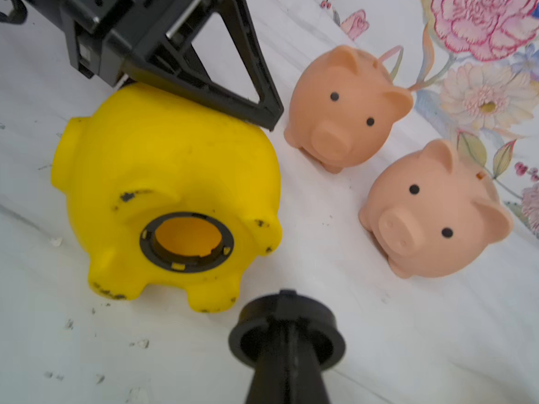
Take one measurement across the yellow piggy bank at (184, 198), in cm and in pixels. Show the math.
Actual size ≈ 10.7 cm
Endpoints: (51, 180), (277, 212)
Size in the image = √((277 − 51)² + (212 − 180)²) = 228 px
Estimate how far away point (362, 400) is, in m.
0.21
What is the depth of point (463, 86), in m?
0.53
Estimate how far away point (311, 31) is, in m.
0.52
